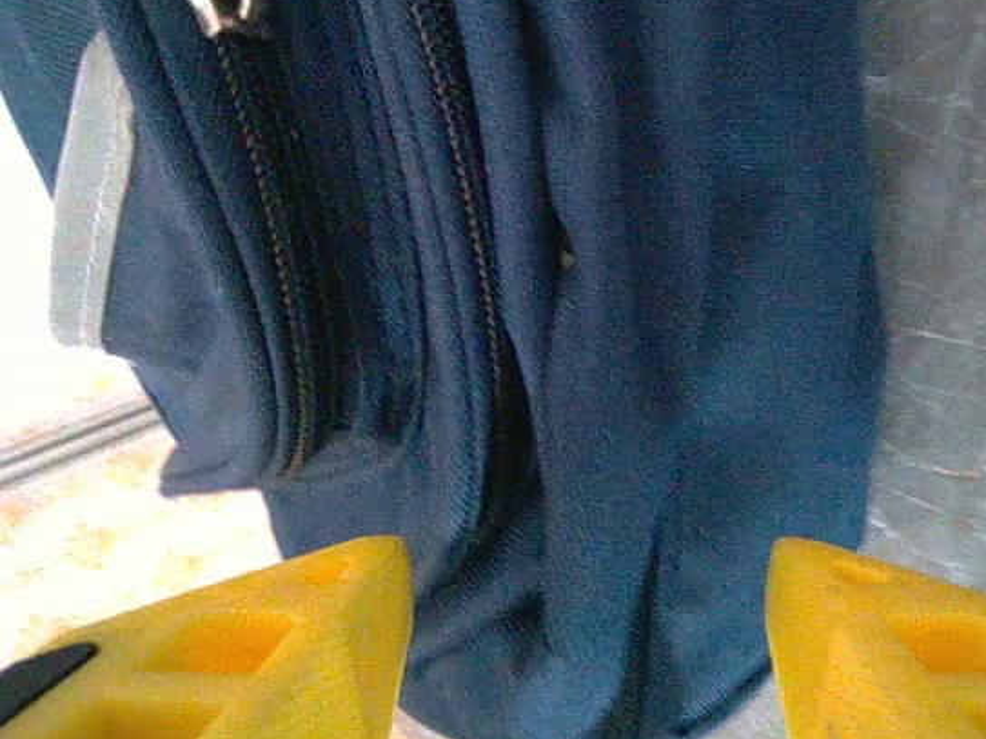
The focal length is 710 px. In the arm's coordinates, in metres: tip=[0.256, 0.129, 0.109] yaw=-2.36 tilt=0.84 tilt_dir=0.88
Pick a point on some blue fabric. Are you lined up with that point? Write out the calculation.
Blue fabric: at (660, 22)
Going straight down, the gripper lands at: (824, 393)
Gap right in the image ≈ -0.024 m
Gap up in the image ≈ 0.061 m
Image right, in the arm's axes = (cos(yaw), sin(yaw)) = (cos(-2.36), sin(-2.36)) = (-0.710, -0.704)
Image up, in the arm's axes = (-sin(yaw), cos(yaw)) = (0.704, -0.710)
Move = gap right * image right + gap up * image up = -0.024 * (-0.710, -0.704) + 0.061 * (0.704, -0.710) = (0.060, -0.026) m
Goal = tip + move = (0.256, 0.129) + (0.060, -0.026) = (0.316, 0.103) m
Length of the move = sqrt(0.060^2 + (-0.026)^2) = 0.065 m
Lined up (within 0.02 m)? 0.065 >= 0.02, so no
